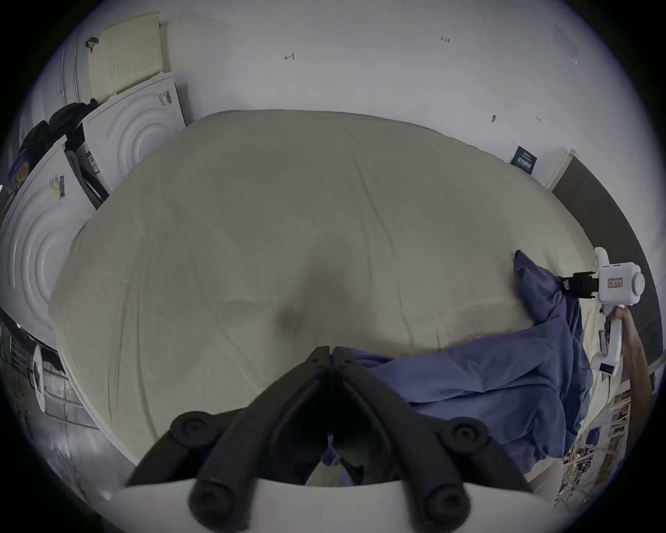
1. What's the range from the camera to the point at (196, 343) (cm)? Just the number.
17
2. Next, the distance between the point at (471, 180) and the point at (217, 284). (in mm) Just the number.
604
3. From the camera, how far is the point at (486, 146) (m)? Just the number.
0.67
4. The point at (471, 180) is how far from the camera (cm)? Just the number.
41
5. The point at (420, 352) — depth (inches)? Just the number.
7
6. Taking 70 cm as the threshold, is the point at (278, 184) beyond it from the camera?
No.
